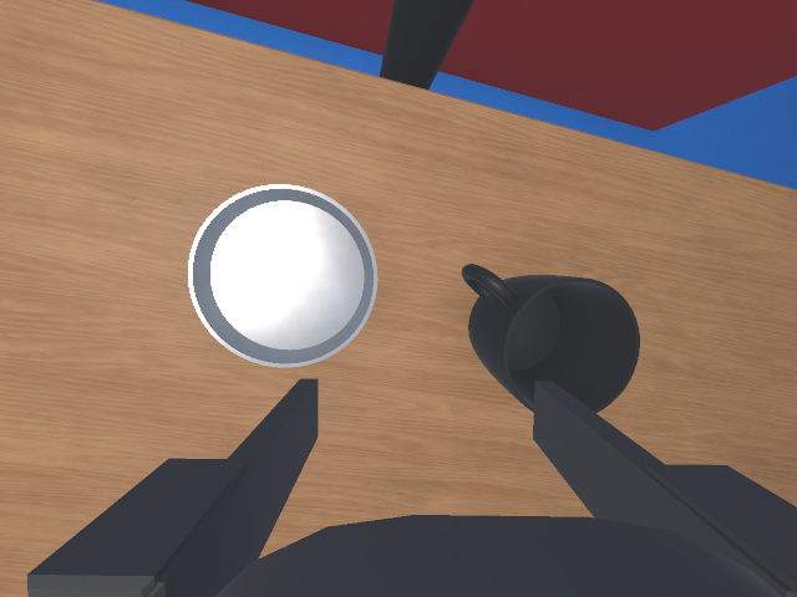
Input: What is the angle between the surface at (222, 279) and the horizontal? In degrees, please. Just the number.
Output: 0
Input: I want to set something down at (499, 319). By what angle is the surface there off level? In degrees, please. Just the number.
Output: 89
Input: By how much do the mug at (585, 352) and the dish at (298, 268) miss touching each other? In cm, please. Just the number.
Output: 6.1
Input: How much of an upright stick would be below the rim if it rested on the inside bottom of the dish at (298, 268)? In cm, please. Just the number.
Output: 1.6
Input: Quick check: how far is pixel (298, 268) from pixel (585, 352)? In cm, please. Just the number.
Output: 22.8
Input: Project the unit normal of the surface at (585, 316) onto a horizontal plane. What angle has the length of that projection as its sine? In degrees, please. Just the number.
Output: 86
